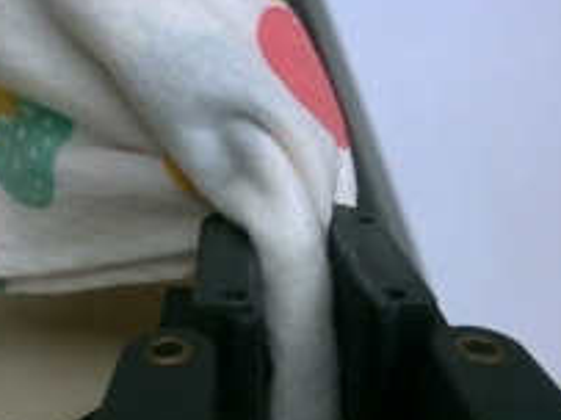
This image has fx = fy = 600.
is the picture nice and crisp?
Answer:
no, it's a bit soft and blurry.
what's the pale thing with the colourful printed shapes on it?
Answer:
a piece of cloth
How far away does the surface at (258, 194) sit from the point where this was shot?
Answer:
9.0 cm
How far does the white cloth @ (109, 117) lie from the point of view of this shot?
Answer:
9.3 cm
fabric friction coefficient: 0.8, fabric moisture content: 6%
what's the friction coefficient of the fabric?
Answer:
the fabric's friction coefficient is 0.8.
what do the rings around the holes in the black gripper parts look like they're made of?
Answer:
brass-coloured metal
